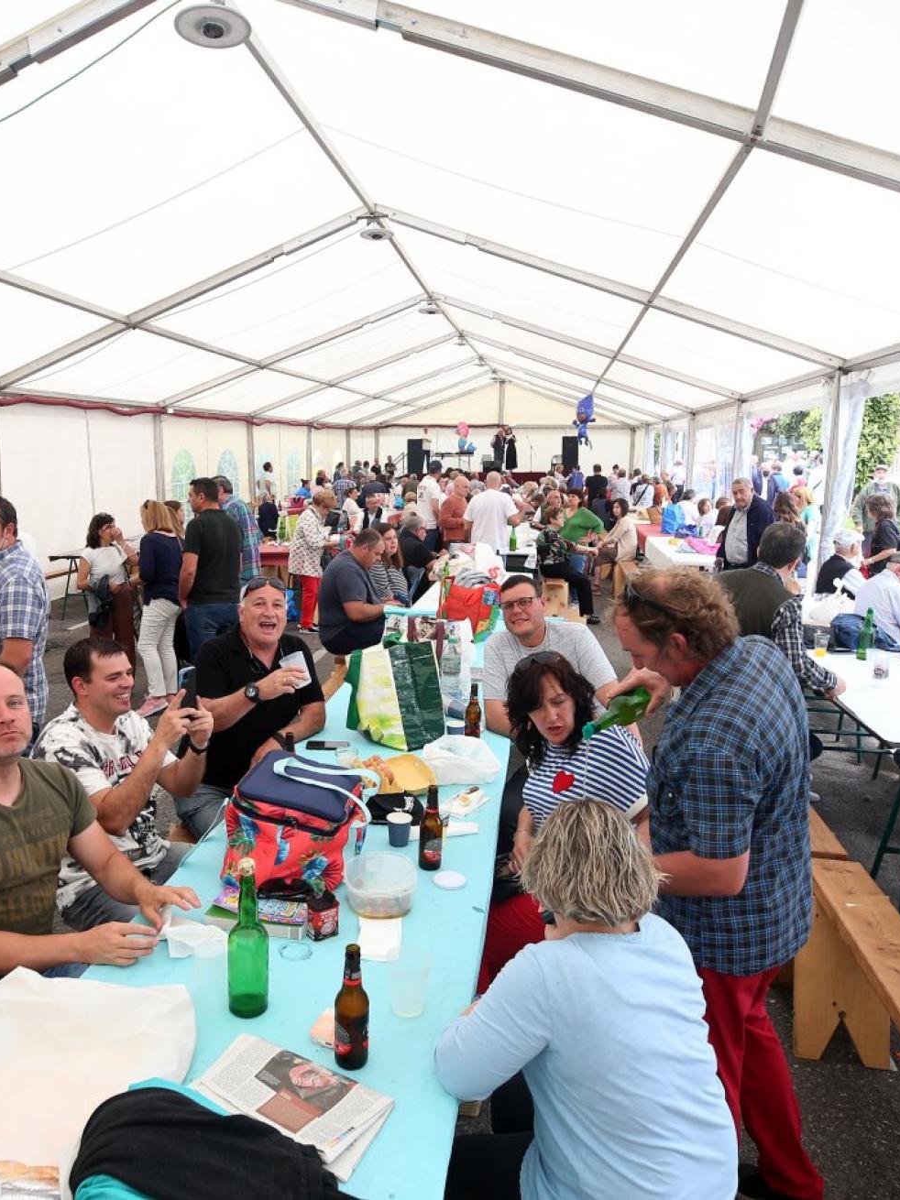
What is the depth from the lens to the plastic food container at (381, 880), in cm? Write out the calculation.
Edge pixels: (345, 883), (416, 883)
True size across the line of sight ≈ 18.8 cm
Size in the image = 416 − 345 = 71 px
Focal length ≈ 810 px
Distance from the camera = focal length × true size ÷ size in the image = 810 × 18.8 ÷ 71 = 214.5 cm
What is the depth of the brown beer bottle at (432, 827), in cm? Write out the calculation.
Edge pixels: (435, 785), (429, 871)
True size across the line of sight ≈ 25.0 cm
Size in the image = √((435 − 429)² + (871 − 785)²) = 86 px
Distance from the camera = focal length × true size ÷ size in the image = 810 × 25.0 ÷ 86 = 235.5 cm
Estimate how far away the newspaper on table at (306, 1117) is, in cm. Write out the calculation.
Edge pixels: (224, 1051), (372, 1141)
True size across the line of sight ≈ 30.9 cm
Size in the image = √((372 − 224)² + (1141 − 1051)²) = 173 px
Distance from the camera = focal length × true size ÷ size in the image = 810 × 30.9 ÷ 173 = 144.7 cm
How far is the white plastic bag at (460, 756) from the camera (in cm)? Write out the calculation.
Edge pixels: (422, 759), (499, 760)
True size across the line of sight ≈ 28.3 cm
Size in the image = √((499 − 422)² + (760 − 759)²) = 77 px
Distance from the camera = focal length × true size ÷ size in the image = 810 × 28.3 ÷ 77 = 297.7 cm
